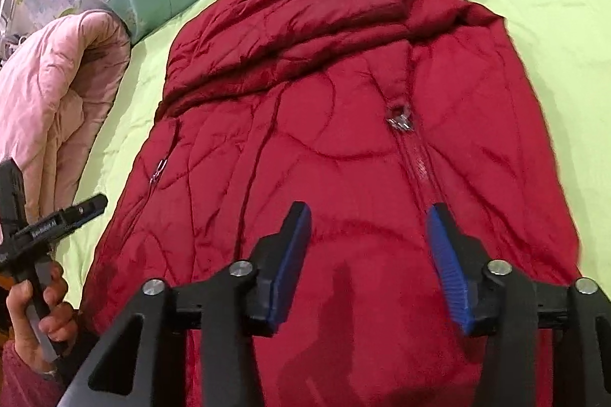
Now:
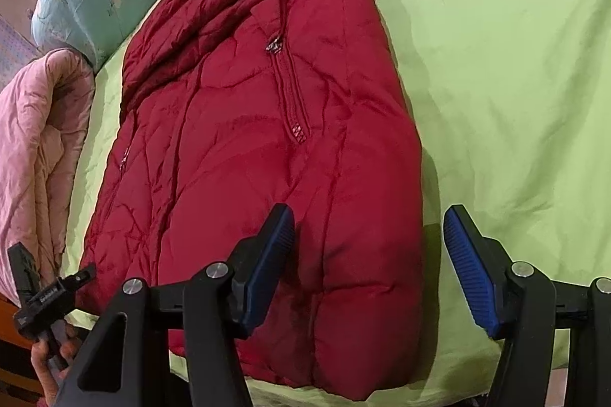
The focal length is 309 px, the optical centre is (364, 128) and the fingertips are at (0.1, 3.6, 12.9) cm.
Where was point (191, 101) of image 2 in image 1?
[264, 148]
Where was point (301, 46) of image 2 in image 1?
[446, 142]
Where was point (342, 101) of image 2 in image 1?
[514, 255]
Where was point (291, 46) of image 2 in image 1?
[428, 132]
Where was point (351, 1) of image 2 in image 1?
[522, 105]
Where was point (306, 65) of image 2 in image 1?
[458, 177]
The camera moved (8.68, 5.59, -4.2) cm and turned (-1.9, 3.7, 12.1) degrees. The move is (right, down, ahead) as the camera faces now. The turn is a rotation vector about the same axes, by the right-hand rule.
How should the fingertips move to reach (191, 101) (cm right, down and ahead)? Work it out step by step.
Match in image 1: (264, 148)
Lens distortion: too large to triangulate
Depth by eye ≈ 29.1 cm
Right of the camera ≈ -18.5 cm
Down from the camera ≈ -2.9 cm
From the fingertips = (right, down, depth) − fingertips = (-18.5, -2.9, 29.1) − (0.1, 3.6, 12.9) = (-18.6, -6.5, 16.2) cm
Between the fingers? no
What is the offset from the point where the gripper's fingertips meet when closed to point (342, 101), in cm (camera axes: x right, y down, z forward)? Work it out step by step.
Match in image 1: (514, 255)
Lens distortion: too large to triangulate
Depth by eye ≈ 16.5 cm
Right of the camera = (x − centre x) × depth / focal length = (342 − 364) × 16.5 / 309 = -1.2 cm
Down from the camera = (y − centre y) × depth / focal length = (101 − 128) × 16.5 / 309 = -1.4 cm
From the fingertips = (right, down, depth) − fingertips = (-1.2, -1.4, 16.5) − (0.1, 3.6, 12.9) = (-1.3, -5.0, 3.6) cm
Between the fingers? no
